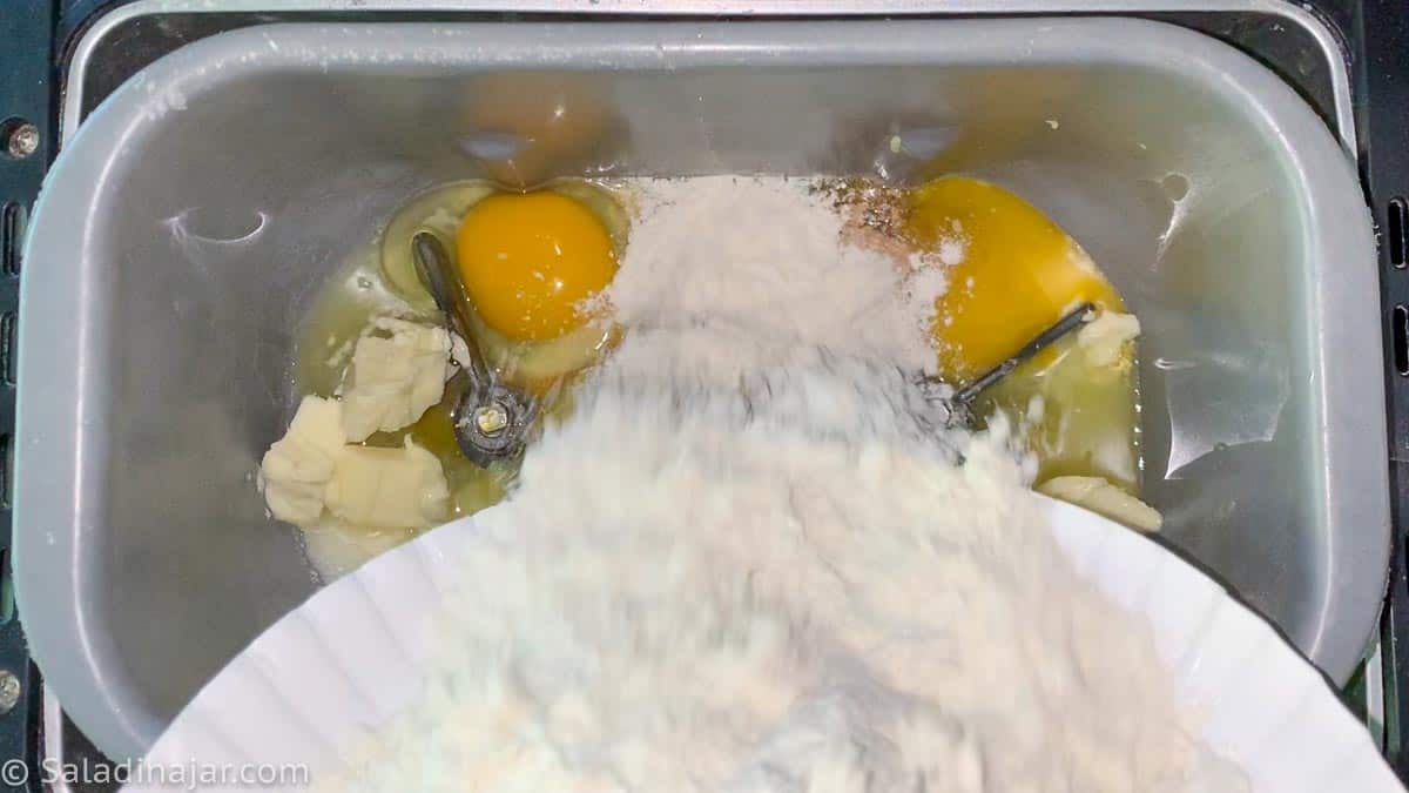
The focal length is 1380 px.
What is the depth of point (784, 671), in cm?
21.3
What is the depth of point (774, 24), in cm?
26.5
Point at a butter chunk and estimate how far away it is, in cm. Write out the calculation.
Position in the image: (303, 462)
Edge pixels: (282, 519), (325, 400)
Size in the image = sqrt((325 - 282)^2 + (519 - 400)^2) = 127 px
Physical size ≈ 2.7 cm
Depth = focal length * physical size / size in the image = 1380 * 2.7 / 127 = 29.3 cm
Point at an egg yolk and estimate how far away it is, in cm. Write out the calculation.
Position in the image: (998, 273)
Edge pixels: (938, 180), (1035, 335)
Size in the image = sqrt((1035 - 938)^2 + (335 - 180)^2) = 183 px
Physical size ≈ 4.0 cm
Depth = focal length * physical size / size in the image = 1380 * 4.0 / 183 = 30.2 cm
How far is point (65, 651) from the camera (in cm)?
24.7
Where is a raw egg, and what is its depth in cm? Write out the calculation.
Position in the image: (1017, 309)
Edge pixels: (944, 176), (1130, 492)
Size in the image = sqrt((1130 - 944)^2 + (492 - 176)^2) = 367 px
Physical size ≈ 8.1 cm
Depth = focal length * physical size / size in the image = 1380 * 8.1 / 367 = 30.5 cm
